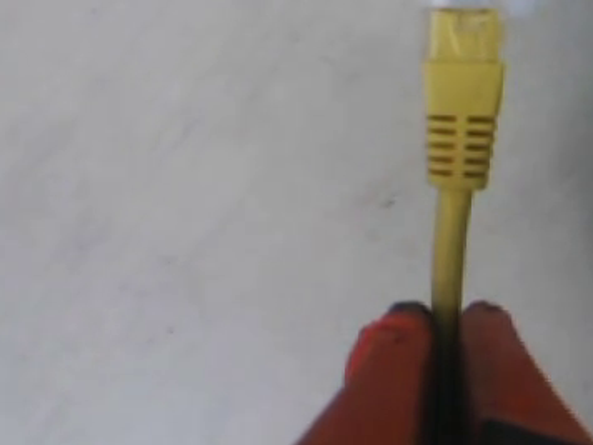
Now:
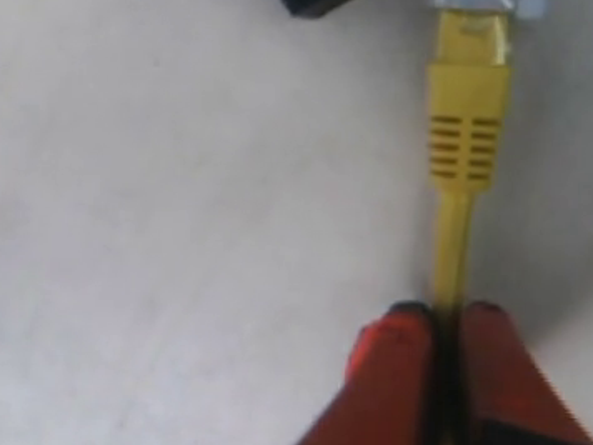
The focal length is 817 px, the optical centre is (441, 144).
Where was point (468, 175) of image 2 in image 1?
moved
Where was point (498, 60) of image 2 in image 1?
moved
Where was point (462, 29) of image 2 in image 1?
moved
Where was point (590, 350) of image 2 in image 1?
out of view
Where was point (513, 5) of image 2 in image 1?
moved
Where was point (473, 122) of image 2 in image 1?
moved
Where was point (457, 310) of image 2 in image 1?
on the gripper
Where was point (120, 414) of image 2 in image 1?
out of view
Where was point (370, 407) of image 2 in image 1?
on the gripper
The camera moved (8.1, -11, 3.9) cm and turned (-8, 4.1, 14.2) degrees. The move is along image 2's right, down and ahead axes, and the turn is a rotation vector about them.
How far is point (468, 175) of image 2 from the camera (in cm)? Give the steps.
Same point in image 1: it moved, so can't triangulate
Estimated depth ≈ 11.1 cm
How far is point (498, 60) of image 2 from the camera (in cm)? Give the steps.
Same point in image 1: it moved, so can't triangulate
Estimated depth ≈ 10.6 cm
